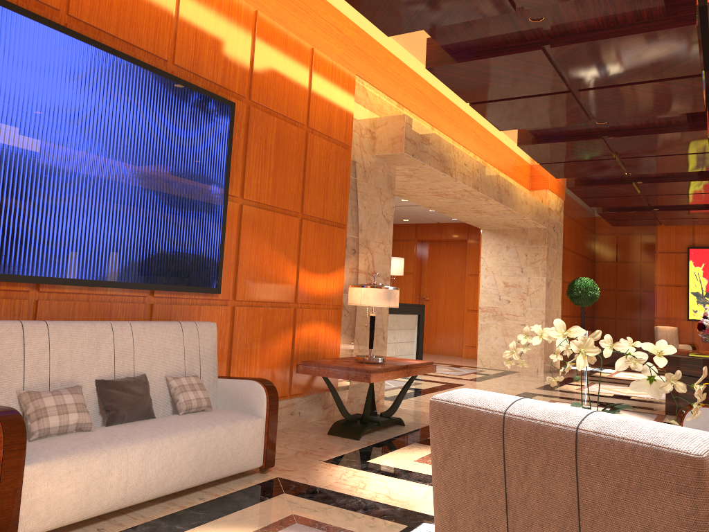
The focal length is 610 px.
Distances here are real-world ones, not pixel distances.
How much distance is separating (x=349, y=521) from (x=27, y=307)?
2.07 metres

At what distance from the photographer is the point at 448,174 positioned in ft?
24.9

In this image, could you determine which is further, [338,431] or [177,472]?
[338,431]

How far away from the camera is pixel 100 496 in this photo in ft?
9.41

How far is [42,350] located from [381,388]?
4315 millimetres

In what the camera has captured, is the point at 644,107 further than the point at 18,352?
Yes

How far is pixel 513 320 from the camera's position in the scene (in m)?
11.9

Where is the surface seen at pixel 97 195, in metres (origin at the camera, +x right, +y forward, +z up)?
(-1.53, 3.65, 0.27)

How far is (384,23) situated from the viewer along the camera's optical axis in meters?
4.75

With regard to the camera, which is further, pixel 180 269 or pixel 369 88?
pixel 369 88

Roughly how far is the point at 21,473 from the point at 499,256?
1055cm

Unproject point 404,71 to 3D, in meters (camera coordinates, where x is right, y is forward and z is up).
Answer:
(0.59, 7.30, 2.03)

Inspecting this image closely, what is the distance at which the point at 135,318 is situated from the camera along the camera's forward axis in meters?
3.95

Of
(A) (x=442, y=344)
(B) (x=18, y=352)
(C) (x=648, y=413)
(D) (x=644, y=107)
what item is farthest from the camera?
(A) (x=442, y=344)

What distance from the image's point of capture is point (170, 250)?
4.13 metres

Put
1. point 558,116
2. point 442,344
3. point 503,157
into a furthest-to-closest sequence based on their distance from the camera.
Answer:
1. point 442,344
2. point 503,157
3. point 558,116

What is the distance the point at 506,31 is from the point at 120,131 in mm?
3102

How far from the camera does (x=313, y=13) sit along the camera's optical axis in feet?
18.7

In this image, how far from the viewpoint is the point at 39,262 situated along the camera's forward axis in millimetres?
3341

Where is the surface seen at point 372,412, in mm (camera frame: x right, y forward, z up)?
(162, 5638, -1571)

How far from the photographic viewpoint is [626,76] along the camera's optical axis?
552 cm

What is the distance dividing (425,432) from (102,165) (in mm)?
3554

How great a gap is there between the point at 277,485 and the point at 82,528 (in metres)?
1.17
